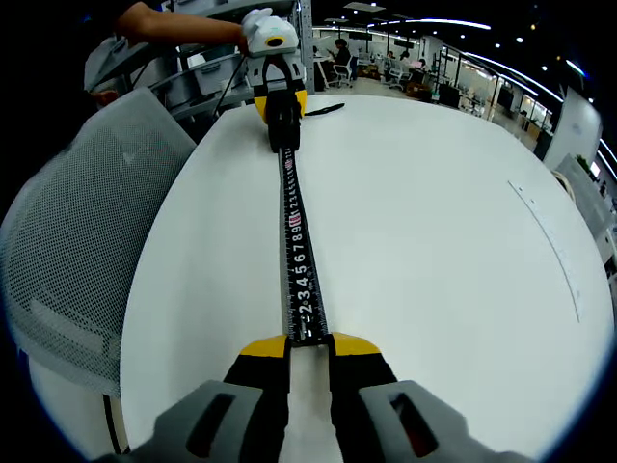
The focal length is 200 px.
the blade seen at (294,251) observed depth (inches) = 6
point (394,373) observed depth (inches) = 4
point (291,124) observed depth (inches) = 10
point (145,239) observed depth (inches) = 9
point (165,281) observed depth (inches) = 6
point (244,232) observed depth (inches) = 7
